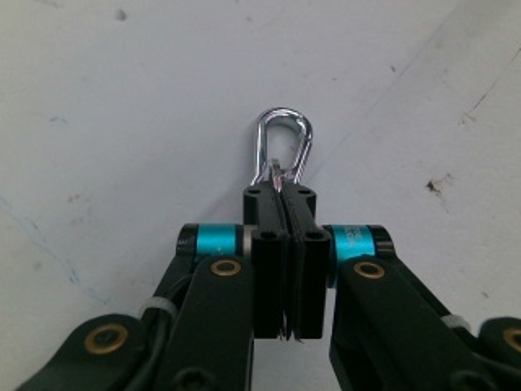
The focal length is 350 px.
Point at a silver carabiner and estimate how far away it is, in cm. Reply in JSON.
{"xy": [284, 118], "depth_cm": 14.7}
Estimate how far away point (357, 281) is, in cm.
6.7
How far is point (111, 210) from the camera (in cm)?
13.1
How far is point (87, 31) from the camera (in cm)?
15.7
